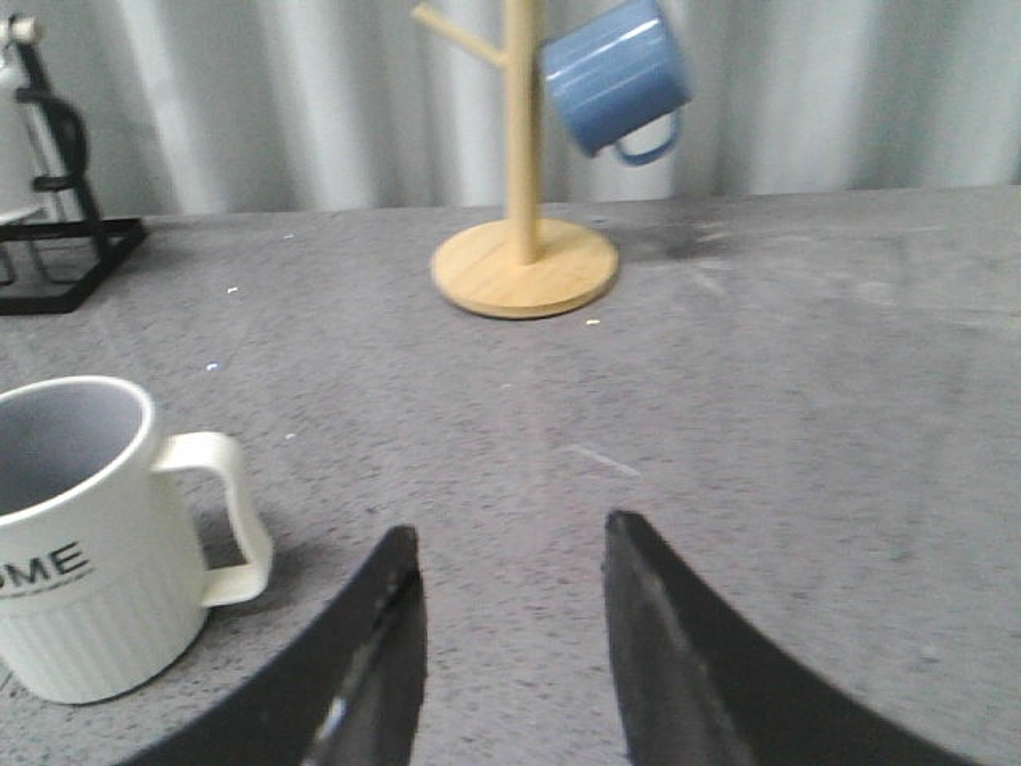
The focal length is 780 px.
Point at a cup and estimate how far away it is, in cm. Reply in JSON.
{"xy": [107, 586], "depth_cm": 25.8}
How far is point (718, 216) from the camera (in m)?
0.608
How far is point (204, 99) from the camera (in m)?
0.641
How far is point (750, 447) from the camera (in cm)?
37.7
